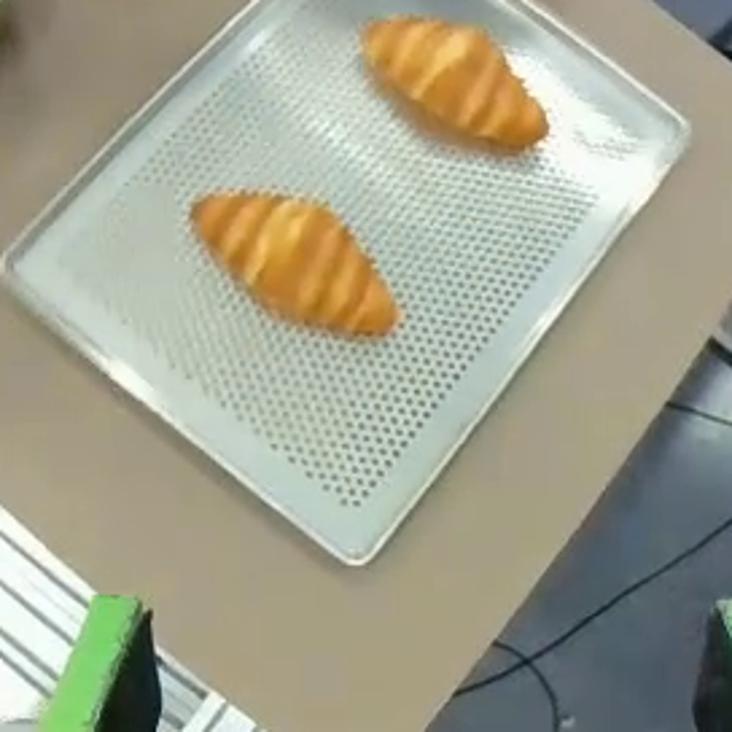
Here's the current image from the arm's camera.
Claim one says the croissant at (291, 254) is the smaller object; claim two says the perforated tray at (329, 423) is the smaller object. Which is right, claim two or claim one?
claim one
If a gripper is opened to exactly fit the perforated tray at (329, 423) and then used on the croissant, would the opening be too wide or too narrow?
too wide
